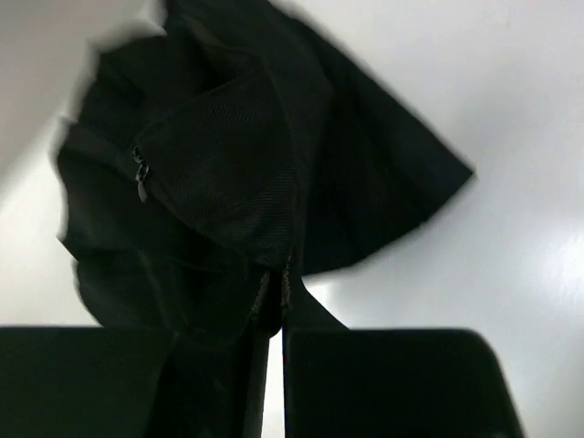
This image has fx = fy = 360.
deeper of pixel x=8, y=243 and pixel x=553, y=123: pixel x=8, y=243
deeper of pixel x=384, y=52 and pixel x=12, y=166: pixel x=12, y=166
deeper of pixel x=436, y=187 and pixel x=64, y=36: pixel x=64, y=36
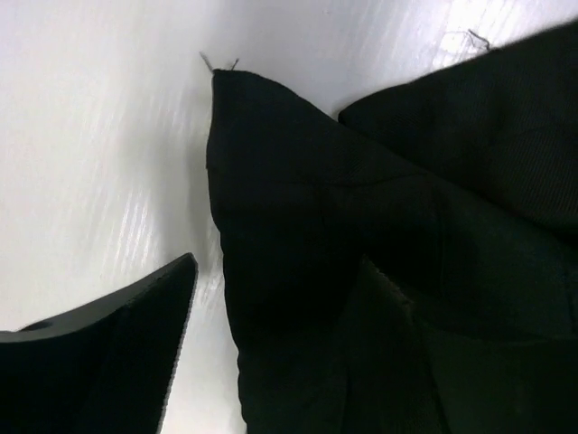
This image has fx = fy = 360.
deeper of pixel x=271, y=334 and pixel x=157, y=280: pixel x=271, y=334
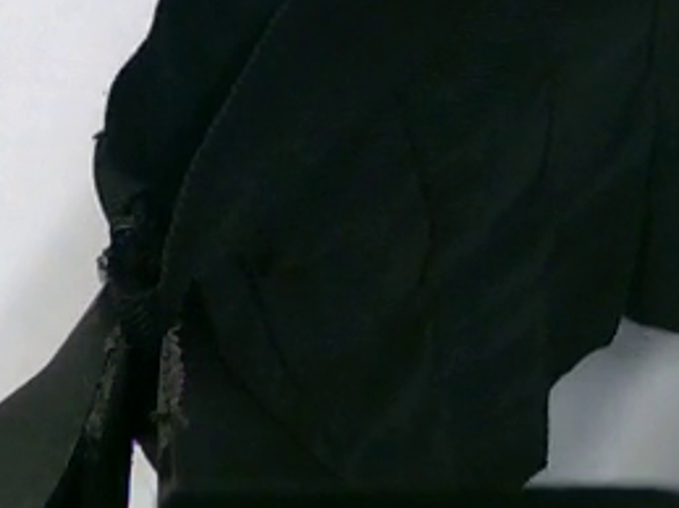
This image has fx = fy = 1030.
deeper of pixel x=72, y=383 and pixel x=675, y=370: pixel x=675, y=370
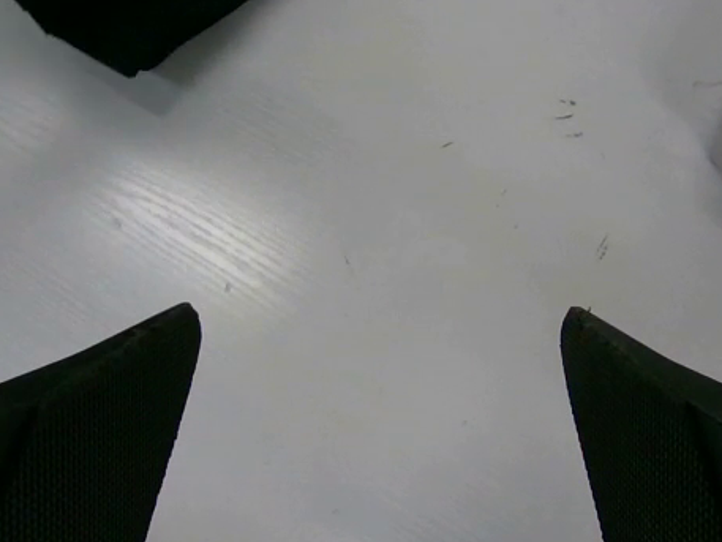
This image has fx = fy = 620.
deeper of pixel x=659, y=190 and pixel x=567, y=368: pixel x=659, y=190
